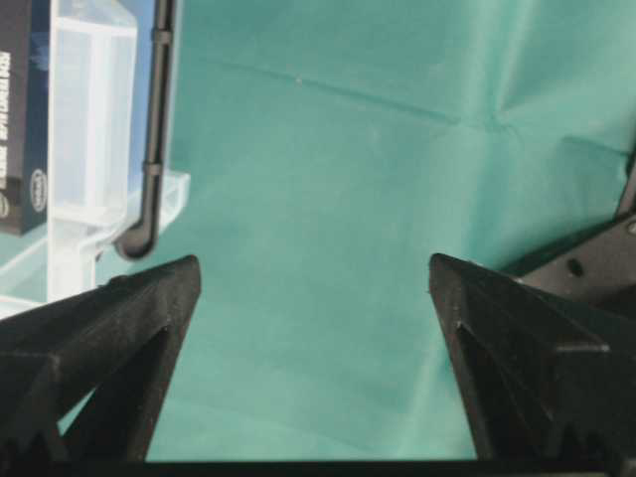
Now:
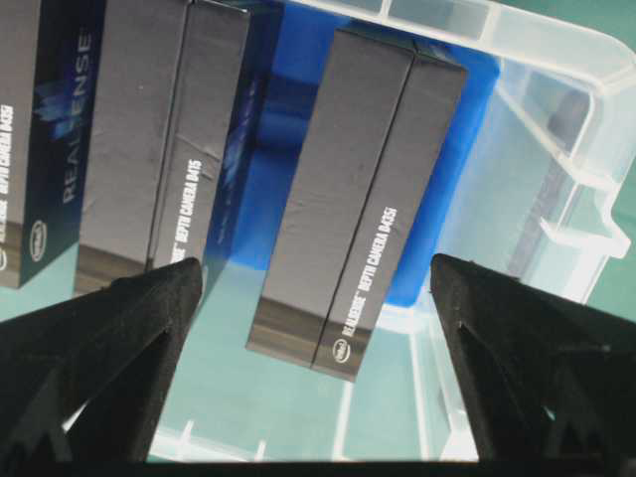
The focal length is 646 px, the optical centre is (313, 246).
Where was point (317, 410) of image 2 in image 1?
out of view
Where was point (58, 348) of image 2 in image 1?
on the gripper
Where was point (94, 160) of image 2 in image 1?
out of view
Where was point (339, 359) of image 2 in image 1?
[0, 213]
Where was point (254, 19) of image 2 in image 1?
out of view
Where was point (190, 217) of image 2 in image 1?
out of view
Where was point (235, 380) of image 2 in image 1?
out of view
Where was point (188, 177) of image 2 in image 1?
out of view
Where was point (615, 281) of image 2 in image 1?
[343, 157]
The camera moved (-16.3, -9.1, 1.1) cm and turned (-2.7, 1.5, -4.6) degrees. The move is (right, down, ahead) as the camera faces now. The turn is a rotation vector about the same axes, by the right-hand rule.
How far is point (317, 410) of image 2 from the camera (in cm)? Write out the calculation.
In image 1: out of view, so can't triangulate
Depth ≈ 28.3 cm
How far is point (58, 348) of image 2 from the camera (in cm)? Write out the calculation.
In image 1: it moves with the camera, so can't triangulate
Depth ≈ 9.5 cm
